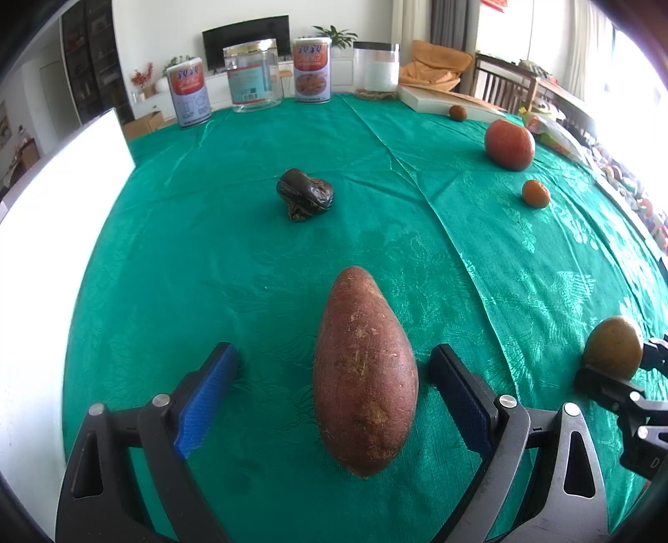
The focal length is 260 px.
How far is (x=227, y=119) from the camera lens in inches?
13.01

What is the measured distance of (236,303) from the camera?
0.133 metres

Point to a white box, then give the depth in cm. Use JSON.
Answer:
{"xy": [439, 102], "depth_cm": 32.9}

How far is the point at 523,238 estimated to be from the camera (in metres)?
0.164

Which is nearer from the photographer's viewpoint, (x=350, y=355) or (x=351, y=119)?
(x=350, y=355)

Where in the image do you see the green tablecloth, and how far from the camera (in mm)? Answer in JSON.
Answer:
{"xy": [251, 259], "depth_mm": 152}

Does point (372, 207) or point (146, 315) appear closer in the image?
point (146, 315)

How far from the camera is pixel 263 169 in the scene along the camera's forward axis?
0.716 feet

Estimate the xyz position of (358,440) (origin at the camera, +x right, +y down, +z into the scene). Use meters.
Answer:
(0.008, 0.049, 0.065)

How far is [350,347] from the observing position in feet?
0.263

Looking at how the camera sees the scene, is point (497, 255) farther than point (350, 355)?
Yes

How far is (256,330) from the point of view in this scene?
12.4 cm

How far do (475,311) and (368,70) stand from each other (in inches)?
16.81

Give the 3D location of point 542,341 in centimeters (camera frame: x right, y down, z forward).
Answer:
(12.6, 3.9, 11.2)

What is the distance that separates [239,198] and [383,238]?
4.61 inches

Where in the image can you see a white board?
(50, 201)

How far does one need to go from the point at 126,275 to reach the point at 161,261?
0.112ft

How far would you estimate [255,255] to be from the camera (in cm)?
15.4

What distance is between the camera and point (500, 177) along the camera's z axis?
8.69 inches

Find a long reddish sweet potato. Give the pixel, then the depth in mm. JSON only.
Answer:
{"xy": [363, 376], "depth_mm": 73}

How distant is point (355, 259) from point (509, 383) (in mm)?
112
